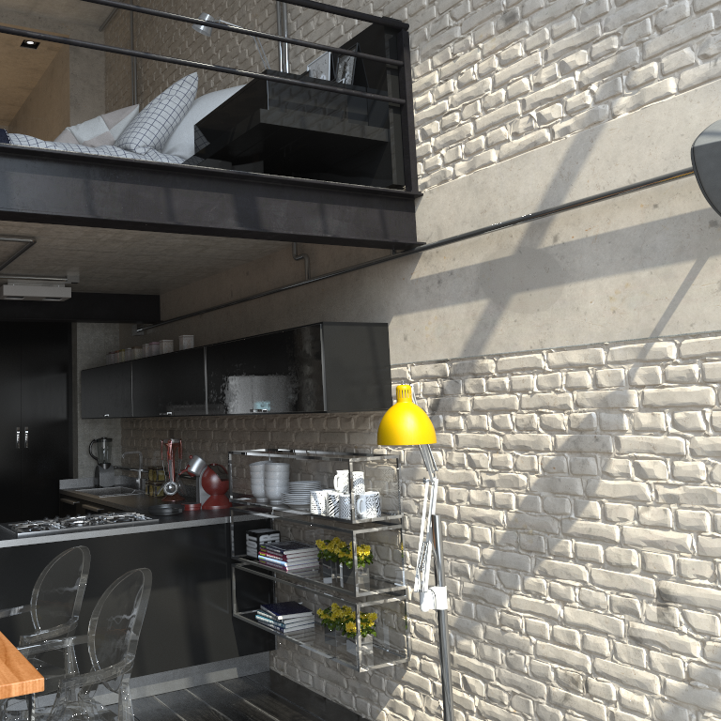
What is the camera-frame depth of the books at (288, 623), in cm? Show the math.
Edge pixels: (255, 619), (314, 626)
Actual size across the line of sight ≈ 31.9 cm
Size in the image = √((314 - 255)² + (626 - 619)²) = 59 px
Focal length ≈ 830 px
Depth = focal length · actual size / size in the image = 830 · 31.9 / 59 = 448.8 cm
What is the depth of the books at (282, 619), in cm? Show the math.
Edge pixels: (255, 616), (313, 619)
Actual size across the line of sight ≈ 31.3 cm
Size in the image = √((313 - 255)² + (619 - 616)²) = 58 px
Depth = focal length · actual size / size in the image = 830 · 31.3 / 58 = 447.9 cm
